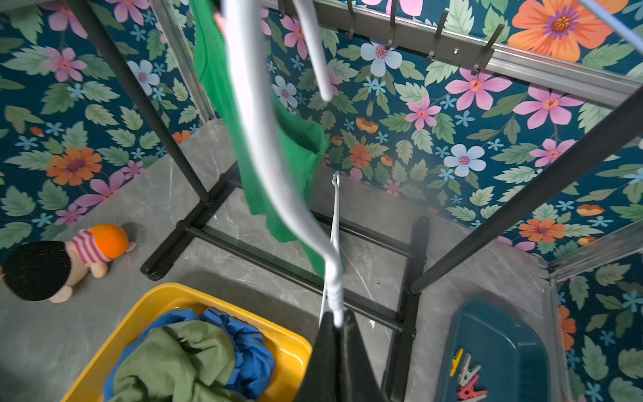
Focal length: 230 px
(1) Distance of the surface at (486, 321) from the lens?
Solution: 0.490 meters from the camera.
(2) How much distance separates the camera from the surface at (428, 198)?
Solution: Roughly 0.651 meters from the viewpoint.
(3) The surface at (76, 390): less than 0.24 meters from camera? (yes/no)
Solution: no
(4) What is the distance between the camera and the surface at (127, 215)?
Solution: About 0.600 meters.
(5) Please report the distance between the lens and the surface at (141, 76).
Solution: The surface at (141, 76) sits about 0.631 meters away.
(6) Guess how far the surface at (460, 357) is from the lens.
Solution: Somewhere near 0.453 meters.
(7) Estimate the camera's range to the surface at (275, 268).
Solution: Its depth is about 0.522 meters.
